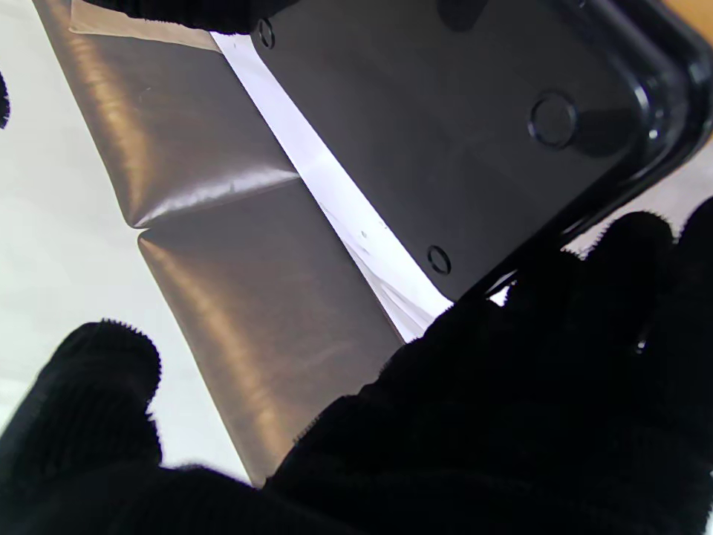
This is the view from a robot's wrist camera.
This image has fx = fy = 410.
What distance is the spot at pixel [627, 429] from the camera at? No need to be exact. 78 mm.
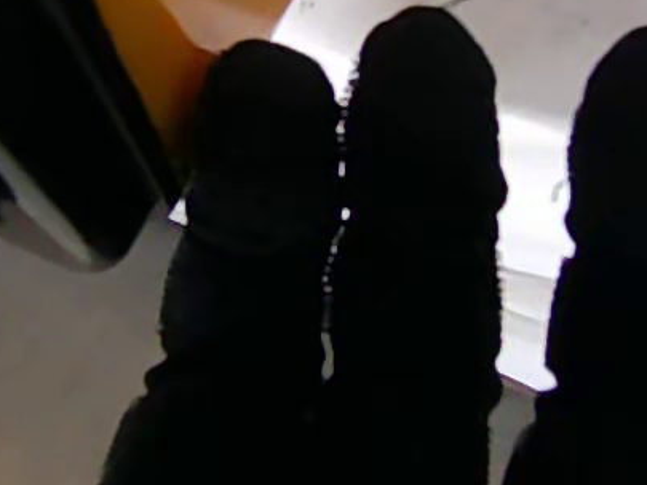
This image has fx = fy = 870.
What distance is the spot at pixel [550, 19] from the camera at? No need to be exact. 145 mm.
